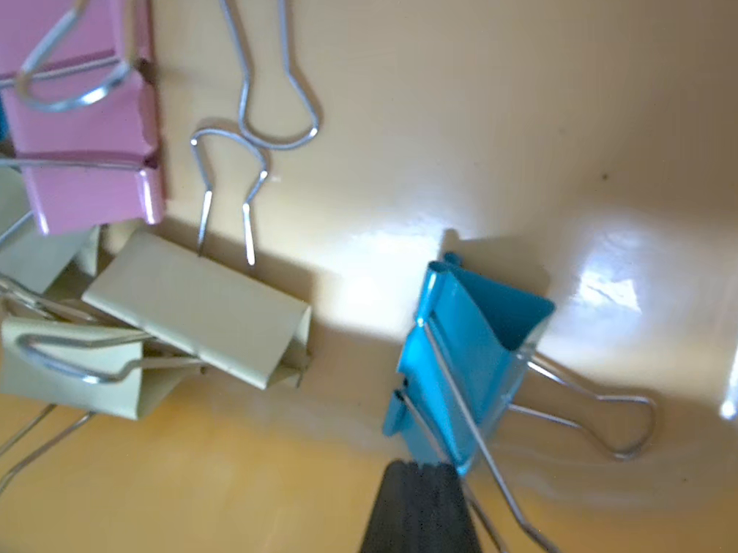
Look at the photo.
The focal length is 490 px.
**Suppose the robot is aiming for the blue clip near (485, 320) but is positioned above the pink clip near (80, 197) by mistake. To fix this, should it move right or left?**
right

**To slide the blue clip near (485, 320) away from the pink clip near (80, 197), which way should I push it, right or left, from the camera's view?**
right

